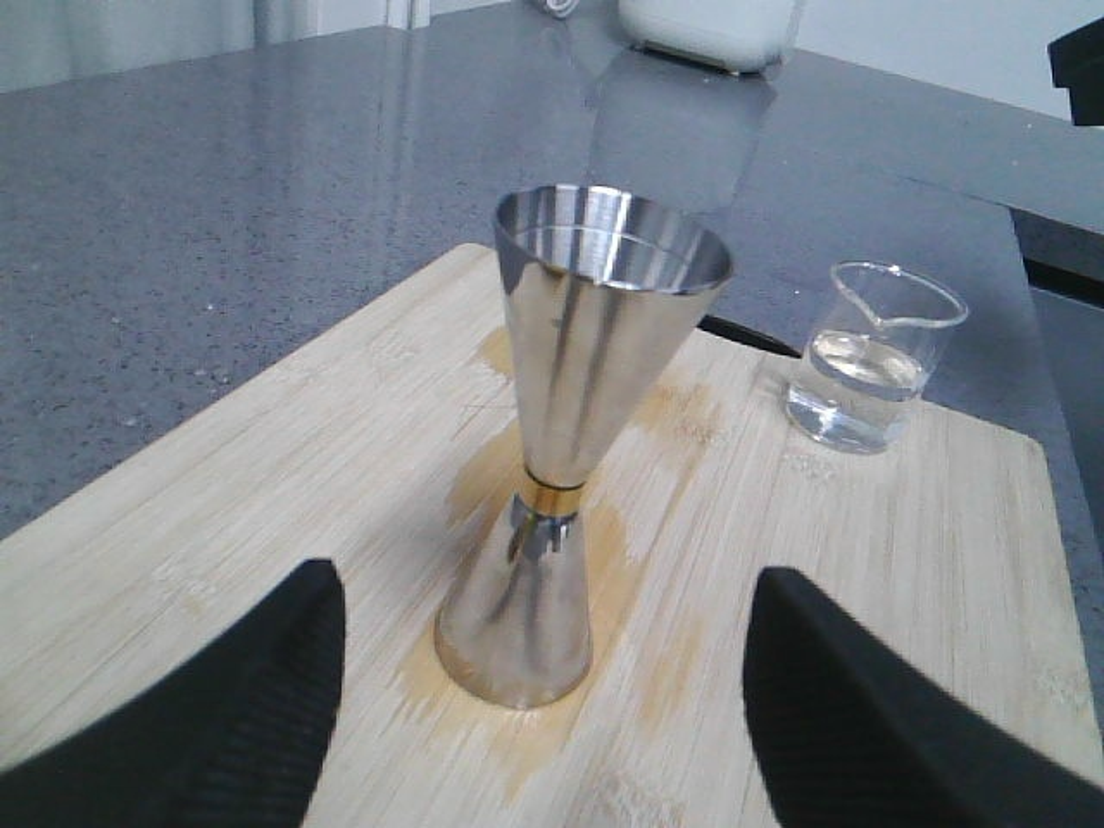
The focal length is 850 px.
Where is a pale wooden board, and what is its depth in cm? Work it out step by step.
Location: (366, 456)
Edge pixels: (16, 534), (1058, 538)
Size in pixels = √((1058 − 16)² + (538 − 534)²) = 1042 px
Actual size ≈ 32.6 cm
Depth = focal length × actual size / size in pixels = 850 × 32.6 / 1042 = 26.6 cm
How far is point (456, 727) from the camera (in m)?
0.20
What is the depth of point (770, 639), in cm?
10.6
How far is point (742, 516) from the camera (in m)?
0.28
